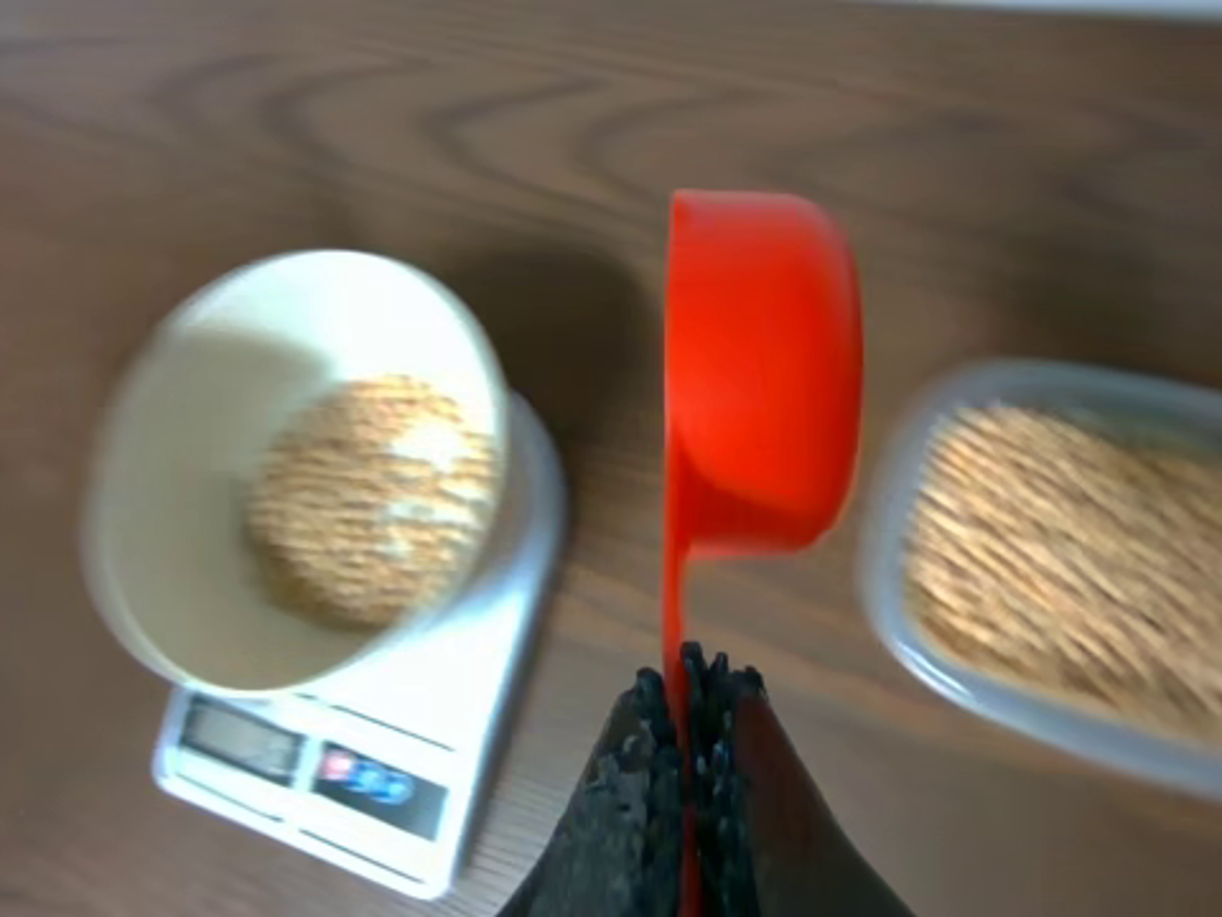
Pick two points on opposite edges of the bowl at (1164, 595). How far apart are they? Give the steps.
Actual size: about 12.4 cm
Edges: (1121, 770), (1216, 392)
Size in pixels = sqrt((1216 - 1121)^2 + (770 - 392)^2) = 390 px
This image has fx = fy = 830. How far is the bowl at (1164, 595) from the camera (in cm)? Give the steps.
Depth = focal length * actual size / size in pixels = 830 * 12.4 / 390 = 26.4 cm
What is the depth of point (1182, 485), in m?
0.281
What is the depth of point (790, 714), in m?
0.336
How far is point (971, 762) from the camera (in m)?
0.317
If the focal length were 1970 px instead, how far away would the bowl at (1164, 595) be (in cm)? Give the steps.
Depth = focal length * actual size / size in pixels = 1970 * 12.4 / 390 = 62.6 cm
